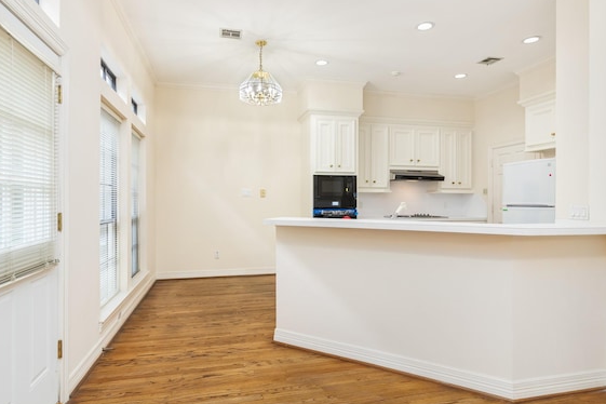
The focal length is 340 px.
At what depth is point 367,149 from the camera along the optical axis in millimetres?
5513

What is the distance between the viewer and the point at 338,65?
4451mm

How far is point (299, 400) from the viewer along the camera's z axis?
2.05m

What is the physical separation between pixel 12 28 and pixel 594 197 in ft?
11.3

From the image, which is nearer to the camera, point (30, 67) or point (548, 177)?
point (30, 67)

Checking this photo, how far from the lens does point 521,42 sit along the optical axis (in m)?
3.83

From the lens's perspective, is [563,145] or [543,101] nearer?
[563,145]

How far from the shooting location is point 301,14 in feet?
10.6

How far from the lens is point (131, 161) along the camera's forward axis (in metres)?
3.79

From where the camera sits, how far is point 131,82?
3525 millimetres

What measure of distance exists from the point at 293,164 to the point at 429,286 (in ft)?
11.8

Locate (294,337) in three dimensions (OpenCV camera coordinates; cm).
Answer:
(-7, 112, 279)

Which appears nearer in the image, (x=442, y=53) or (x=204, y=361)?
(x=204, y=361)

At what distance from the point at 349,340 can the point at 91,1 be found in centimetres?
314

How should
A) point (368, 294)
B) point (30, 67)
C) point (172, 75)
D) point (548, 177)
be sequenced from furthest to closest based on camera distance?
point (172, 75) > point (548, 177) > point (368, 294) > point (30, 67)

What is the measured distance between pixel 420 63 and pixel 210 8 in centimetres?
277

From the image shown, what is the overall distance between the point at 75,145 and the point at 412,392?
264cm

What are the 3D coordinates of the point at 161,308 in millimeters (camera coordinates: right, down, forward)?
(-1599, 1200, 3767)

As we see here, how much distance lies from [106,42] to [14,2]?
1.41m

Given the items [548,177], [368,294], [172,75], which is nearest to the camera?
[368,294]

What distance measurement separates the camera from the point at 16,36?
1453 millimetres

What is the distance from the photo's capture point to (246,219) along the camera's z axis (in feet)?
17.6

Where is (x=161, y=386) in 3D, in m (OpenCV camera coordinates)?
(-0.93, 1.21, 2.19)
